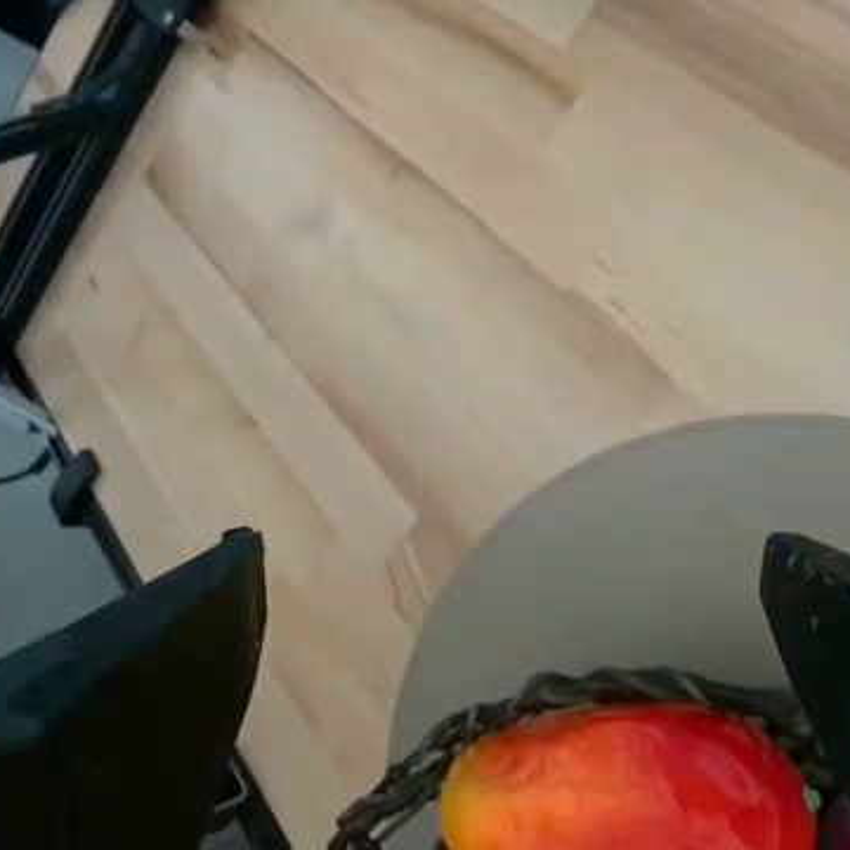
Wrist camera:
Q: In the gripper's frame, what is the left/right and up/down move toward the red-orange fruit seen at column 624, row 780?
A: Right by 3.7 cm and down by 10.8 cm.
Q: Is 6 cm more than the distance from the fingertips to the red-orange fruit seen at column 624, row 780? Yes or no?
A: No.
